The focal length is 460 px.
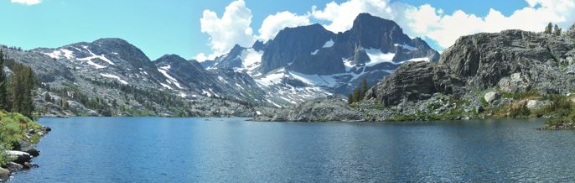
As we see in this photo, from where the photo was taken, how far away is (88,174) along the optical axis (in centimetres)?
5586

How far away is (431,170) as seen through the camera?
5905cm

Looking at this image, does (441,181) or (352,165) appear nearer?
(441,181)

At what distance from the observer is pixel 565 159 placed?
6457cm

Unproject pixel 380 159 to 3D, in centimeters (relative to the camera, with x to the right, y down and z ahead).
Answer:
(1439, 1051, 7233)

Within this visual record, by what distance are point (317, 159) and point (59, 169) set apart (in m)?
36.9

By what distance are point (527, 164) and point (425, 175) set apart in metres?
16.0

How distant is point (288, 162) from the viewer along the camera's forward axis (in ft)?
231

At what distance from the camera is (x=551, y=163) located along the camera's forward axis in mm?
61505

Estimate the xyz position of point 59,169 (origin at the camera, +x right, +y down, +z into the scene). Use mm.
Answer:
(-29212, 9916, 58327)

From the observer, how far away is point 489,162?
64.7m

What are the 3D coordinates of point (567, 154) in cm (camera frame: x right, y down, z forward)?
(4168, 930, 6985)

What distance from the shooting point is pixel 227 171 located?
60846 millimetres

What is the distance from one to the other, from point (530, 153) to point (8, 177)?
7192 centimetres

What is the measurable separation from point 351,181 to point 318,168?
11705 millimetres

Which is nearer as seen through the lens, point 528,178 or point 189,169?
point 528,178

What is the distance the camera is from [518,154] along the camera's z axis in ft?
235

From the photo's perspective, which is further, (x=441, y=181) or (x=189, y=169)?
(x=189, y=169)

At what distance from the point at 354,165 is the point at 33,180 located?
39960 mm

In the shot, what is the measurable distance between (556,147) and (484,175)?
3419 cm

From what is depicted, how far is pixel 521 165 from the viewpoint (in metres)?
60.5
